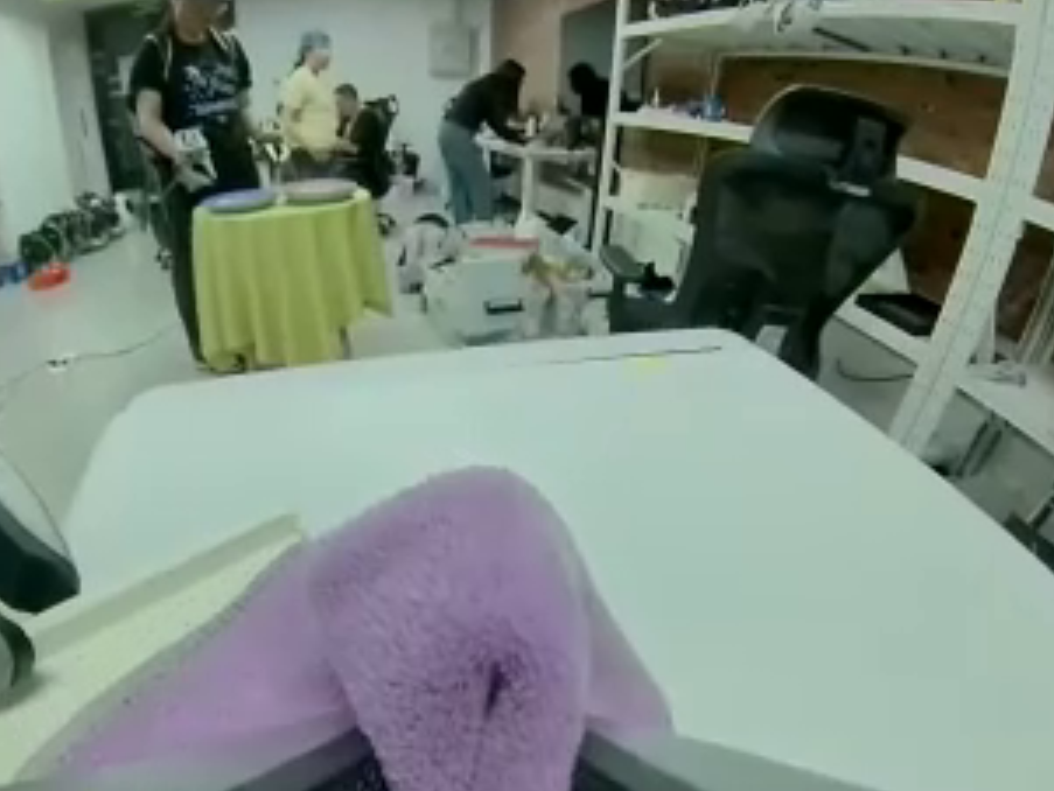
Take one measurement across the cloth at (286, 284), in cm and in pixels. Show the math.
Physical span ≈ 66.0 cm
Edges: (193, 297), (384, 271)
Span in the image = √((384 - 193)² + (297 - 271)²) = 193 px
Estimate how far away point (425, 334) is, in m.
2.521
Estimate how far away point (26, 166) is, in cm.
351.5
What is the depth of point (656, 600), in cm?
26.3
